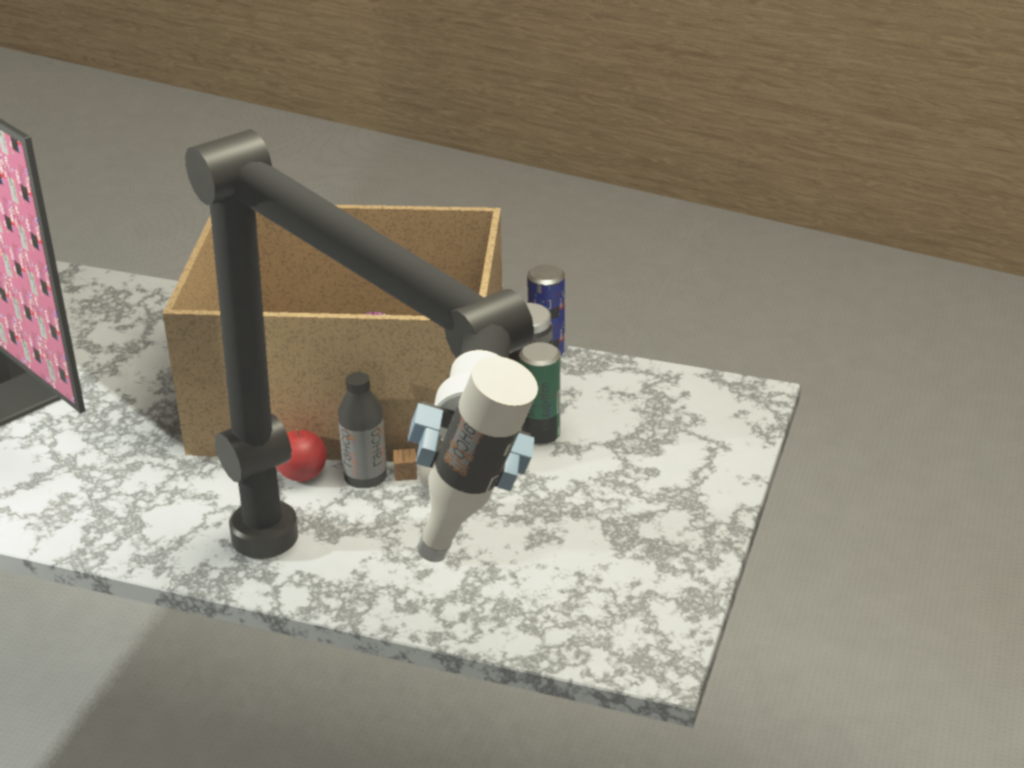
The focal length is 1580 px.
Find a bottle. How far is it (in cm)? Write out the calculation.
Position in the image: (475, 448)
Edge pixels: (440, 447), (500, 473)
Size in pixels = sqrt((500 - 440)^2 + (473 - 447)^2) = 65 px
Real size ≈ 5.8 cm
Depth = focal length * real size / size in pixels = 1580 * 5.8 / 65 = 141.0 cm
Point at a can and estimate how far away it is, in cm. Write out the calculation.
Position in the image: (548, 392)
Edge pixels: (540, 342), (540, 445)
Size in pixels = 445 - 342 = 103 px
Real size ≈ 14.1 cm
Depth = focal length * real size / size in pixels = 1580 * 14.1 / 103 = 216.3 cm
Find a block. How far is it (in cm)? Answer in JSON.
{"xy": [405, 464], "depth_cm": 203.1}
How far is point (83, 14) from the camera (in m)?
5.531
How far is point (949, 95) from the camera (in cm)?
416.4
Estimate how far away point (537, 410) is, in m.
2.068
